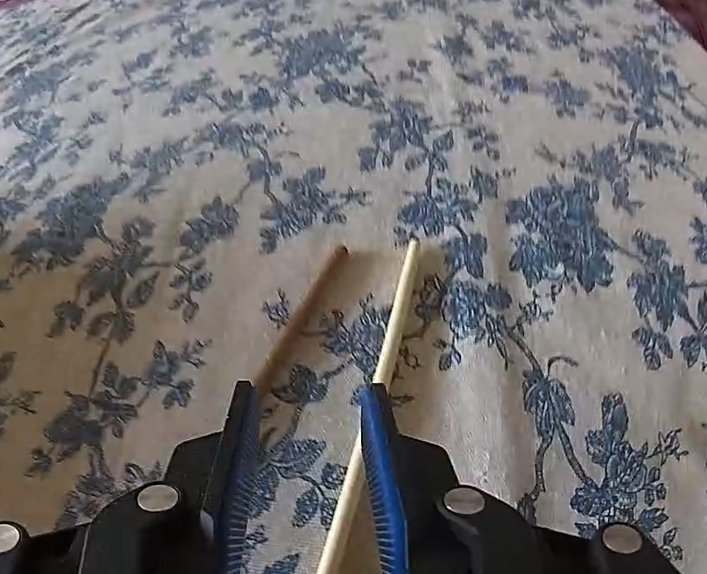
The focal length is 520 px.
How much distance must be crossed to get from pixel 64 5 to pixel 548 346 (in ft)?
2.084

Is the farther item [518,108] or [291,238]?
[518,108]

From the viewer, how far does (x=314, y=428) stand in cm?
16.0

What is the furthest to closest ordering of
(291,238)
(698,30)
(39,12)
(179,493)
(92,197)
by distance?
1. (698,30)
2. (39,12)
3. (92,197)
4. (291,238)
5. (179,493)

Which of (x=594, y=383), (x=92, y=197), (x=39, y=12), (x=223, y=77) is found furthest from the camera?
(x=39, y=12)

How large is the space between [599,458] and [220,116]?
253 millimetres

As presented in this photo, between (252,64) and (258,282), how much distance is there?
0.194 metres

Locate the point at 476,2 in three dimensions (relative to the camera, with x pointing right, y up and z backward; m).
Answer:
(0.108, 0.236, -0.384)

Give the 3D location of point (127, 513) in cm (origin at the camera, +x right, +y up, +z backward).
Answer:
(-3.5, -3.6, -7.2)

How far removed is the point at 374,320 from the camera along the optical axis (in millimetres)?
187

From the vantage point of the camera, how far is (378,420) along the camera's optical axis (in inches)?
4.31

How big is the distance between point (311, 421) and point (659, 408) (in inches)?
4.73

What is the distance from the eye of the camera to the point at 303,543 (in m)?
0.137

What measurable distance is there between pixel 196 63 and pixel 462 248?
0.799ft

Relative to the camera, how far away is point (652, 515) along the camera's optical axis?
13.3 centimetres

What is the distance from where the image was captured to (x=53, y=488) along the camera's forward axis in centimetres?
14.5

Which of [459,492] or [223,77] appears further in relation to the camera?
[223,77]

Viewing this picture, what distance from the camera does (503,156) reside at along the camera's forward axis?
9.61 inches

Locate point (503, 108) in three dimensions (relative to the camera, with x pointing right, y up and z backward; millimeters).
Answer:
(85, 99, -273)

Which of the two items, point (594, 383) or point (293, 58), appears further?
point (293, 58)

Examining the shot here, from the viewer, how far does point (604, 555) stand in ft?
0.217

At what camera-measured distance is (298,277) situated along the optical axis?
0.200 meters

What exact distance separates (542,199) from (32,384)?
0.229m
